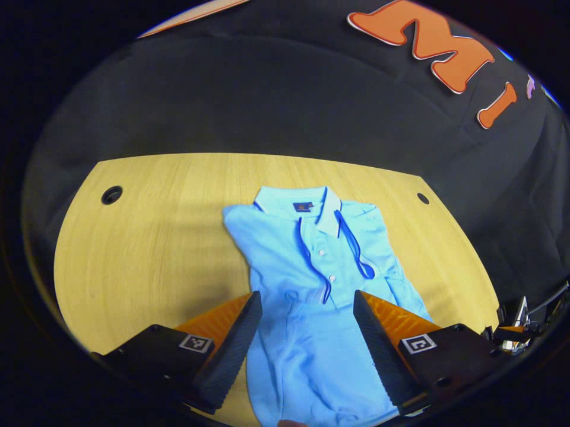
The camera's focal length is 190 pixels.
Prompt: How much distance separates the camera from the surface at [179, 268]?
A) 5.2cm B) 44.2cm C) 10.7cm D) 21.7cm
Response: D)

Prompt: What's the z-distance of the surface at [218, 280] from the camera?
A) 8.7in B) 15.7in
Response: A)

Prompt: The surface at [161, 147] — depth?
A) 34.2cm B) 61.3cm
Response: A)

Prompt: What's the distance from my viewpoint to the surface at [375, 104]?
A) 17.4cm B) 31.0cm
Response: B)

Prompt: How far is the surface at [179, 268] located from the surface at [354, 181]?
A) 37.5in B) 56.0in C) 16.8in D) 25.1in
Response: C)

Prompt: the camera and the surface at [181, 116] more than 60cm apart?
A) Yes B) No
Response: B)

